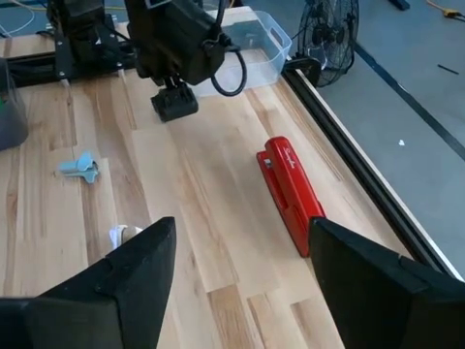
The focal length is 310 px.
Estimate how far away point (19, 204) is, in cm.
44.2
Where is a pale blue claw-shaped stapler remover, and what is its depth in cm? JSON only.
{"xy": [82, 168], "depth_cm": 45.3}
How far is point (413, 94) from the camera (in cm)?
199.5
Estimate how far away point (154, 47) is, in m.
0.39
